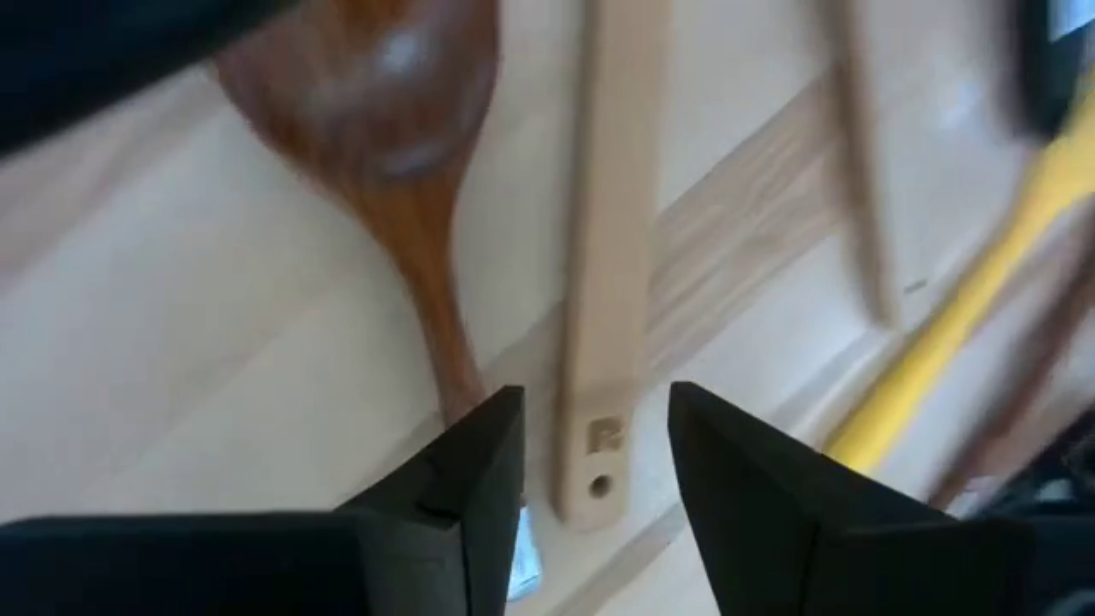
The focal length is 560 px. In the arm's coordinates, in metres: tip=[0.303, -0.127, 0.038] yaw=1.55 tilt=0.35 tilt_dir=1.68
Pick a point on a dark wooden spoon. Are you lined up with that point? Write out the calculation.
Dark wooden spoon: pixel (402, 154)
Where the gripper would land: (527, 331)
Offset right in the picture ≈ -0.031 m
Offset up in the picture ≈ 0.048 m
Picture right, in the arm's axes = (cos(yaw), sin(yaw)) = (cos(1.55), sin(1.55)) = (0.021, 1.000)
Picture up, in the arm's axes = (-sin(yaw), cos(yaw)) = (-1.000, 0.021)
Move = offset right · picture right + offset up · picture up = -0.031 · (0.021, 1.000) + 0.048 · (-1.000, 0.021) = (-0.049, -0.030) m
New position = tip + move = (0.303, -0.127) + (-0.049, -0.030) = (0.254, -0.157) m
Length of the move = √((-0.049)² + (-0.030)²) = 0.057 m
Lined up (within 0.02 m)? 0.057 ≥ 0.02, so no
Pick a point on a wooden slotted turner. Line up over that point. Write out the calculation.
Wooden slotted turner: pixel (603, 293)
Where the gripper would land: (527, 331)
Offset right in the picture ≈ 0.023 m
Offset up in the picture ≈ 0.009 m
Picture right, in the arm's axes = (cos(yaw), sin(yaw)) = (cos(1.55), sin(1.55)) = (0.021, 1.000)
Picture up, in the arm's axes = (-sin(yaw), cos(yaw)) = (-1.000, 0.021)
Move = offset right · picture right + offset up · picture up = 0.023 · (0.021, 1.000) + 0.009 · (-1.000, 0.021) = (-0.009, 0.023) m
New position = tip + move = (0.303, -0.127) + (-0.009, 0.023) = (0.294, -0.104) m
Length of the move = √((-0.009)² + 0.023²) = 0.025 m
Lined up to begin with (within 0.02 m)? 0.025 ≥ 0.02, so no
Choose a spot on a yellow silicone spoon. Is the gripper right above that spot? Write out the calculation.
Yellow silicone spoon: pixel (958, 308)
Where the gripper would land: (527, 331)
Offset right in the picture ≈ 0.161 m
Offset up in the picture ≈ -0.008 m (measured parallel to the ground, though from here the point appears above the landing spot)
Picture right, in the arm's axes = (cos(yaw), sin(yaw)) = (cos(1.55), sin(1.55)) = (0.021, 1.000)
Picture up, in the arm's axes = (-sin(yaw), cos(yaw)) = (-1.000, 0.021)
Move = offset right · picture right + offset up · picture up = 0.161 · (0.021, 1.000) + (-0.008) · (-1.000, 0.021) = (0.011, 0.161) m
New position = tip + move = (0.303, -0.127) + (0.011, 0.161) = (0.314, 0.034) m
Length of the move = √(0.011² + 0.161²) = 0.161 m
Lined up (within 0.02 m)? 0.161 ≥ 0.02, so no
